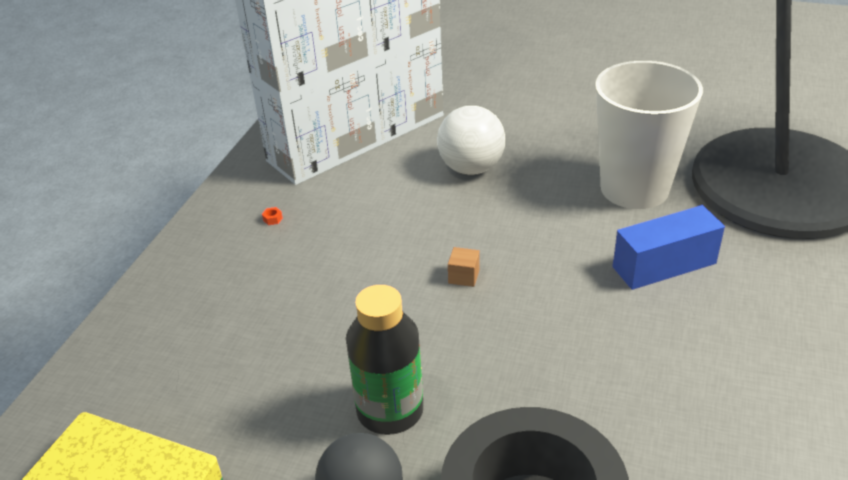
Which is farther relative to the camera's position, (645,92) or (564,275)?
(645,92)

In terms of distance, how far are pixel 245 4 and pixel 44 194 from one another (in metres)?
1.397

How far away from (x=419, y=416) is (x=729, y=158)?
16.34 inches

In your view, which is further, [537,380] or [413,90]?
[413,90]

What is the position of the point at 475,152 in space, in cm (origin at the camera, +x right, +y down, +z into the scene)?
(4.9, -8.3, 82.1)

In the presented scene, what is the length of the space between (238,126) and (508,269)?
5.046 ft

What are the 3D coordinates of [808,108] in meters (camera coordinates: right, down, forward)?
(0.411, -0.141, 0.930)

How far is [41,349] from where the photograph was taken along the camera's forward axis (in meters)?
1.596

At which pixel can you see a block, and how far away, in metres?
(463, 266), 0.725 metres

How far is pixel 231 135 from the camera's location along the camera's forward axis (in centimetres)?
213.1

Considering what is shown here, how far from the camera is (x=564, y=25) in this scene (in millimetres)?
1105

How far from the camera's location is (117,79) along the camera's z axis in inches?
93.57

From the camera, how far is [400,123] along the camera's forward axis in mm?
914

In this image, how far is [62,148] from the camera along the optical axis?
2120 millimetres

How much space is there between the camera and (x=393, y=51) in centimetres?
85.9

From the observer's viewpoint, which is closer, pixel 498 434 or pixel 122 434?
pixel 498 434

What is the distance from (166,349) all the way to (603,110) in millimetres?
420

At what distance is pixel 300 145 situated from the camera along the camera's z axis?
842mm
